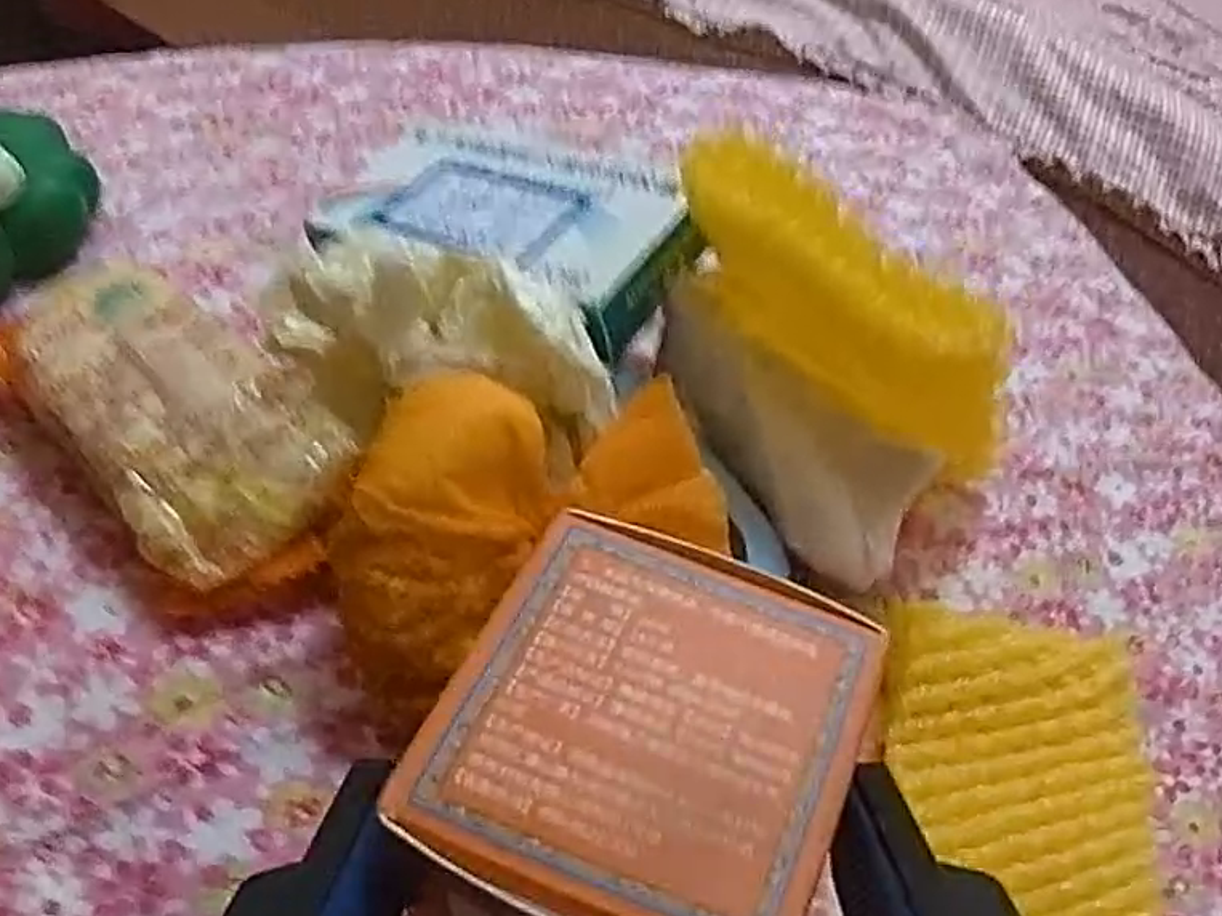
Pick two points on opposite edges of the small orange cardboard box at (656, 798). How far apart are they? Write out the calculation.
Physical size ≈ 4.3 cm
Opposite edges: (436, 710), (821, 864)
Apparent size = √((821 − 436)² + (864 − 710)²) = 415 px
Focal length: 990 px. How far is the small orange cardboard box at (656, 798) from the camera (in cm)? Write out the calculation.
Depth = focal length × physical size / apparent size = 990 × 4.3 / 415 = 10.3 cm
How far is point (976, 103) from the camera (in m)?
0.690
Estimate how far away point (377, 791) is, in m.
0.104
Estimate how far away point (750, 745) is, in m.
0.102
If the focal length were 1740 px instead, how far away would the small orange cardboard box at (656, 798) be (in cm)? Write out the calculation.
Depth = focal length × physical size / apparent size = 1740 × 4.3 / 415 = 18.0 cm
